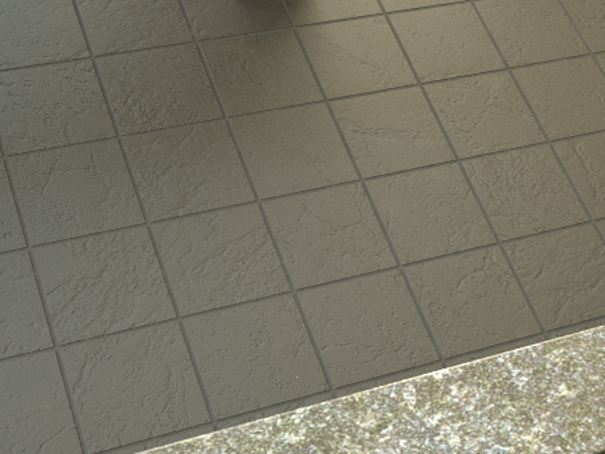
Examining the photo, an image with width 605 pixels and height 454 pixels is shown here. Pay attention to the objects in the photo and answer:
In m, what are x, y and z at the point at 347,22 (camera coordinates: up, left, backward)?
(0.33, -0.07, -1.90)

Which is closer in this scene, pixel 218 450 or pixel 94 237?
pixel 218 450

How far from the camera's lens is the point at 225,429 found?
4.53 ft

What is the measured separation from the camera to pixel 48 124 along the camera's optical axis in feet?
5.63

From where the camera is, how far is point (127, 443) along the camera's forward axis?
1445 millimetres

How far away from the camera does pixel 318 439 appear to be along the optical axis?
138 centimetres

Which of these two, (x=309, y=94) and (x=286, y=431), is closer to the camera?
(x=286, y=431)

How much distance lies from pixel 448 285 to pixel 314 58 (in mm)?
444

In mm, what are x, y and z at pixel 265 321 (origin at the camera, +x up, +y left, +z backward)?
(-123, 48, -1563)

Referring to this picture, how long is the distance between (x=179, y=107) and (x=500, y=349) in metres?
0.59

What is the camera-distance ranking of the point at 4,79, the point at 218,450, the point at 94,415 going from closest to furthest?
the point at 218,450
the point at 94,415
the point at 4,79

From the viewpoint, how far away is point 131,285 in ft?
5.17

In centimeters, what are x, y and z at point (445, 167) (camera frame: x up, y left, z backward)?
(9, -21, -175)

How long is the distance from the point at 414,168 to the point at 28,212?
54cm

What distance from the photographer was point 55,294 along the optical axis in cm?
156

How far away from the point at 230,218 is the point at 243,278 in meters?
0.10

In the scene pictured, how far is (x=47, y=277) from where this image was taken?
1570mm

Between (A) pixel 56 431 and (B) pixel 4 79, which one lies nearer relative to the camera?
(A) pixel 56 431

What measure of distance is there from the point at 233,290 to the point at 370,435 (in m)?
0.31

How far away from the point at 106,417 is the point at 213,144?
0.45 metres

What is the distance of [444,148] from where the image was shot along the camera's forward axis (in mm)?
1767

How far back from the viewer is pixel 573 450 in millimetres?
1404

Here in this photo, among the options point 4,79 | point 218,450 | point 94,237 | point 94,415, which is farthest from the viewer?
point 4,79
